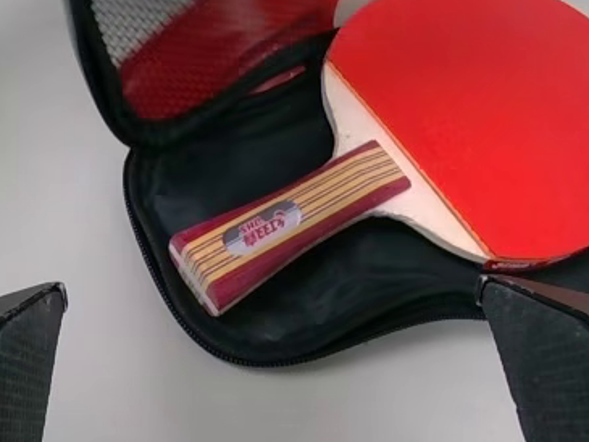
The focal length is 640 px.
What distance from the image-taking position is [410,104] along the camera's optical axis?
0.28 m

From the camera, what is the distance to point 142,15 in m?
0.20

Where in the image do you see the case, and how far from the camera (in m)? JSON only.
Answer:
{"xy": [389, 263], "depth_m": 0.243}

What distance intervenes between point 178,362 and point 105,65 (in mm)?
111

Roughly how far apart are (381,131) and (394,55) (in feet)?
0.14

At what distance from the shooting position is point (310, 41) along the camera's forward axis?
0.29 m

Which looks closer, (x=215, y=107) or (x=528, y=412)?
(x=528, y=412)

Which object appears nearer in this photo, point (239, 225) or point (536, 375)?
point (536, 375)

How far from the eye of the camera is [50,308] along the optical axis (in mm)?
95

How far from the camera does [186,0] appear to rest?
0.21 metres

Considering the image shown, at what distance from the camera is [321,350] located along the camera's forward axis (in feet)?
0.73

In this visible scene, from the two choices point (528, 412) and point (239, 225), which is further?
point (239, 225)

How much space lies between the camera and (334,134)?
0.874 ft

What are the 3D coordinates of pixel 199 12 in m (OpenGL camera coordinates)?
(-0.033, 0.073, -0.222)

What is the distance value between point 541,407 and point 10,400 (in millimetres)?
71

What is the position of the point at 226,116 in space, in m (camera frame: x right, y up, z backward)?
(-0.029, 0.044, -0.273)

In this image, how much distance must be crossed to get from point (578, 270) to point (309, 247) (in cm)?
11.2

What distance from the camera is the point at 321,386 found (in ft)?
0.80
